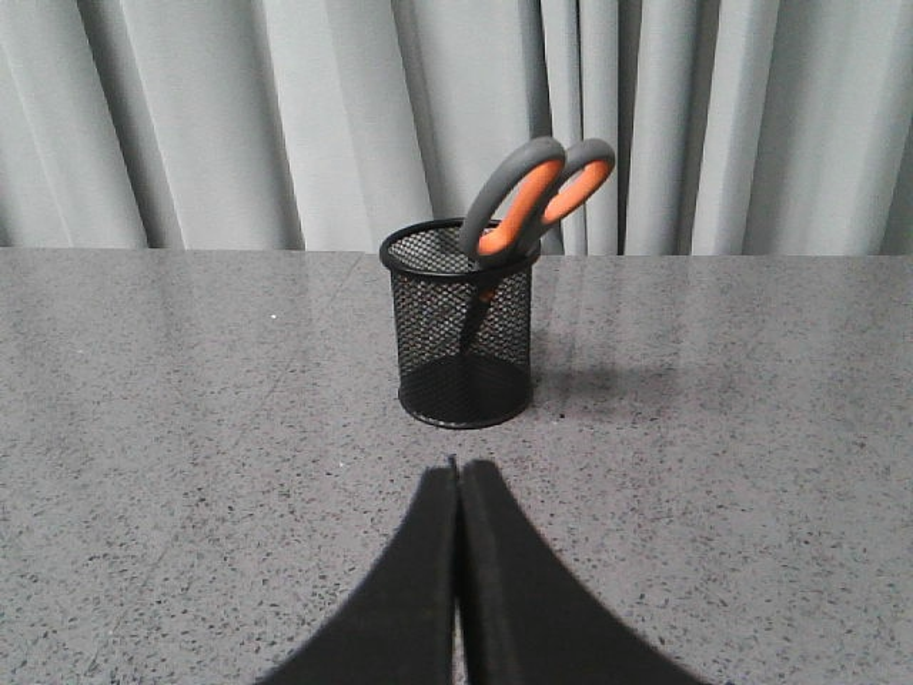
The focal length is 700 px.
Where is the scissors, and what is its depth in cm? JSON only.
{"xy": [539, 163], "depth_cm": 28.6}
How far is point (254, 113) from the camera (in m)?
0.635
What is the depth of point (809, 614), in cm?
27.5
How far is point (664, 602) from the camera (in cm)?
28.2
